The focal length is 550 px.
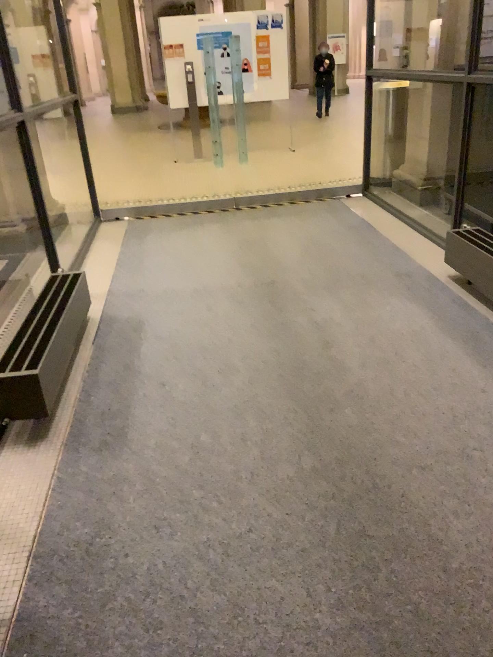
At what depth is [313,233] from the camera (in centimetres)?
450

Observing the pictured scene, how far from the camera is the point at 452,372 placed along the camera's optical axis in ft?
8.09

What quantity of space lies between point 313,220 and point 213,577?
3.68 metres

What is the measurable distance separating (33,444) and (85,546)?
66cm

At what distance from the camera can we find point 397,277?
140 inches

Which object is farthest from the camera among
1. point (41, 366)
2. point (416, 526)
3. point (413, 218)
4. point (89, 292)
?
point (413, 218)

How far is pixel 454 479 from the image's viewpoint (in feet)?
6.08

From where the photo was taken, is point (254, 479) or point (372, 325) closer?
point (254, 479)

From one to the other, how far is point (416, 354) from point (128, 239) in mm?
2919

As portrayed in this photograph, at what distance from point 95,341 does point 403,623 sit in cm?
212

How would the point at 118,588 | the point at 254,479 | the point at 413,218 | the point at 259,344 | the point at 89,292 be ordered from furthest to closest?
the point at 413,218 > the point at 89,292 > the point at 259,344 > the point at 254,479 > the point at 118,588

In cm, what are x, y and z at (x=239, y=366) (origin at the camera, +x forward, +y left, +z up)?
(265, 3, -22)

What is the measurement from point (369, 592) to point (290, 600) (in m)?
0.22

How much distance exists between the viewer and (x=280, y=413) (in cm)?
229

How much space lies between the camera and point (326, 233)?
4477 mm

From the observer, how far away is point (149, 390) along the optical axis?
8.28 feet

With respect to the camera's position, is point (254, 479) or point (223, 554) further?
point (254, 479)

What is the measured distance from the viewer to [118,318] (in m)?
3.27

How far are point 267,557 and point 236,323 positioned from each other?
162 cm

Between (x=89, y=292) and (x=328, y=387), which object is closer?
(x=328, y=387)

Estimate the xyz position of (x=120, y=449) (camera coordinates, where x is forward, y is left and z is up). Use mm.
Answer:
(2146, 490, -502)

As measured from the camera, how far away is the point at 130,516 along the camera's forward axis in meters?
1.82

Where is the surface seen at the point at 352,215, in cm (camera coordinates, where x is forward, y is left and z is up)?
(488, -95, 95)
